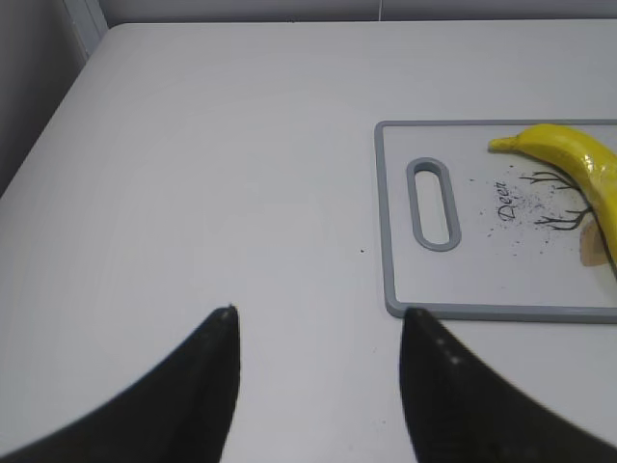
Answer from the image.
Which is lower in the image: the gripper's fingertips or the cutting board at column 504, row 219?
The gripper's fingertips are lower in the image.
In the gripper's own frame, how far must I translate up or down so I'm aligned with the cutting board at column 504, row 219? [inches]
Move the gripper 3.0 in down.
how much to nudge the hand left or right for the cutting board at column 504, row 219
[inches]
Best guess: 6.5 in right.
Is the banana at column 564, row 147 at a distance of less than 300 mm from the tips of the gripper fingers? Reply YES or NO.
NO
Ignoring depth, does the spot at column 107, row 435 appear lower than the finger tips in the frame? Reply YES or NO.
YES.
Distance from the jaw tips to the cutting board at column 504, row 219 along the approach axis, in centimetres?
About 28.9 cm along the axis.
